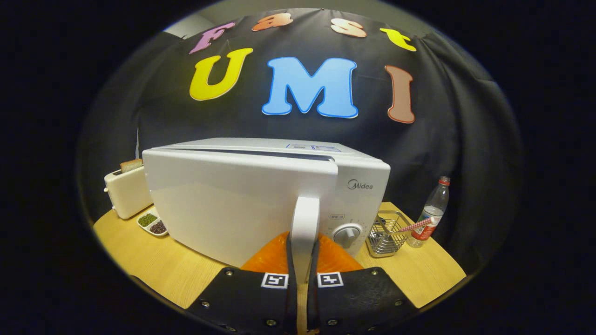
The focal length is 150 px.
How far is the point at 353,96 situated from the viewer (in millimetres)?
457

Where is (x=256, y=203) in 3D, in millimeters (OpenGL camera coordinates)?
(-47, -35, -149)

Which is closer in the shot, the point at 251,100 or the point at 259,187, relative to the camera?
the point at 259,187

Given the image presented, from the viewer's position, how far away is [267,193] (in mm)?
144

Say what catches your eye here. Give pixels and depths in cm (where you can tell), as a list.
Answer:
- plastic water bottle (431,211)
- wire basket (385,234)
- cream toaster (125,193)
- white microwave (363,186): 16.0 cm
- round knob (347,236): 17.9 cm
- wooden table (153,265)

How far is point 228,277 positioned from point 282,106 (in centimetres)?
55.6

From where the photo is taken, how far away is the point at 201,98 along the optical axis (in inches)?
18.70

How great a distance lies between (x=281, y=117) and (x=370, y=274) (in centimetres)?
54.8

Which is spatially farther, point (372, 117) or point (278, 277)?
point (372, 117)

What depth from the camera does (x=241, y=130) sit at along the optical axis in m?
0.526

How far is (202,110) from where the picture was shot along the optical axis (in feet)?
1.611

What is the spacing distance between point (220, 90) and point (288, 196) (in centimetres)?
62.2

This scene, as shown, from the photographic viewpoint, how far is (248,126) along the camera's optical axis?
0.522m

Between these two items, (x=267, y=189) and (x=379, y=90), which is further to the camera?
(x=379, y=90)

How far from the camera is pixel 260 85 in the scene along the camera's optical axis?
473mm

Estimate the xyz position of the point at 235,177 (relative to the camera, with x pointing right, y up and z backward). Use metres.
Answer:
(-0.066, -0.005, -0.143)

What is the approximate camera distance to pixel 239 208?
0.153 meters

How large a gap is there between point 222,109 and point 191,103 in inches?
7.56
